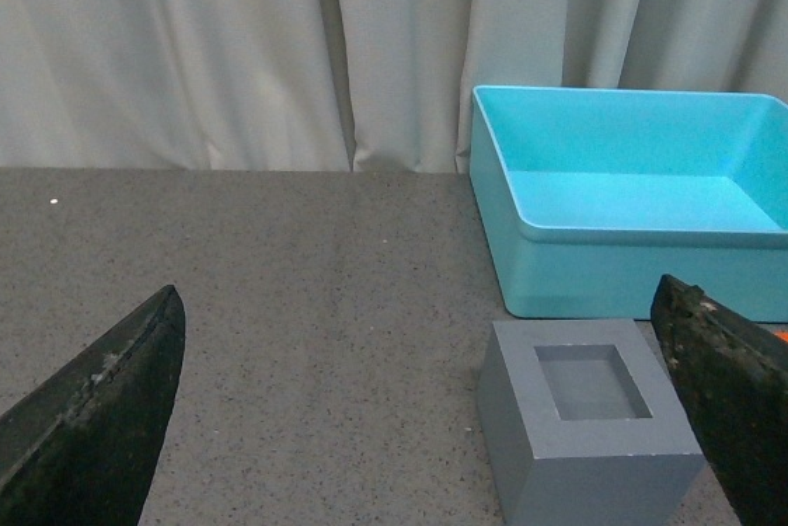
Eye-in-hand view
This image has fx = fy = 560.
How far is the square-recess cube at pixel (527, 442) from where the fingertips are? roughly 0.221m
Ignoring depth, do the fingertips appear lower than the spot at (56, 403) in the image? no
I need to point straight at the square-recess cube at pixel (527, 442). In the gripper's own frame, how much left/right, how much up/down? 0.075m right; 0.180m down
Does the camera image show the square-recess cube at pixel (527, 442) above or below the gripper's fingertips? below
